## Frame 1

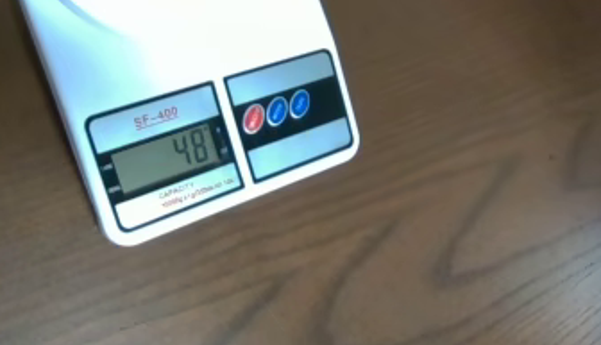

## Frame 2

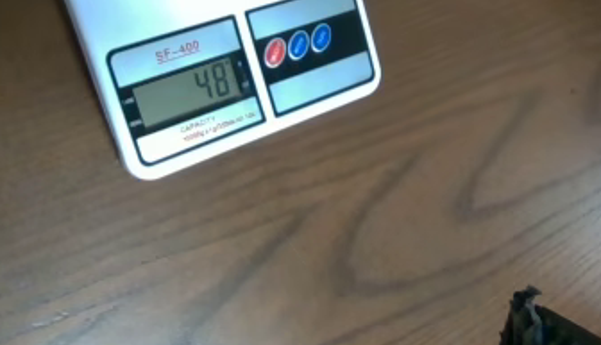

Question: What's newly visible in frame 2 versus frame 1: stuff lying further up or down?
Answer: down

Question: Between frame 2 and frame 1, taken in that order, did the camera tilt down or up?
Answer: up

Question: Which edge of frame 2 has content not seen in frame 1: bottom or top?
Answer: bottom

